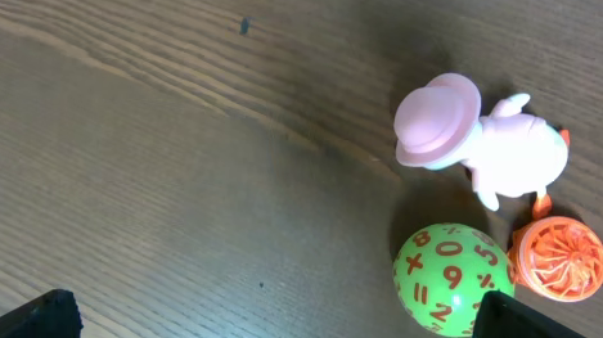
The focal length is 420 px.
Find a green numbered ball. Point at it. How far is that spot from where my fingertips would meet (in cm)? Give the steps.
Where the fingertips would meet: pixel (263, 313), depth ≈ 9.5 cm
Green numbered ball: pixel (450, 262), depth ≈ 22.6 cm
Ahead = object depth − fingertip depth = 22.6 − 9.5 = 13.1 cm
Right of the fingertips ≈ 10.0 cm
Down from the fingertips ≈ 1.9 cm
Straight-line distance = √(ahead² + right² + down²) = √(13.1² + 10.0² + 1.9²) = 16.6 cm
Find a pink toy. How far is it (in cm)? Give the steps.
Position in the image: (511, 148)
Opposite edges: (398, 108), (561, 172)
Size in the image = √((561 − 398)² + (172 − 108)²) = 175 px
True size ≈ 10.5 cm
Distance from the camera = focal length × true size ÷ size in the image = 420 × 10.5 ÷ 175 = 25.2 cm
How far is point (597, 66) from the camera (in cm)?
30.5
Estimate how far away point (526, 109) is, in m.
0.302
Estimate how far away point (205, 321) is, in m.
0.289
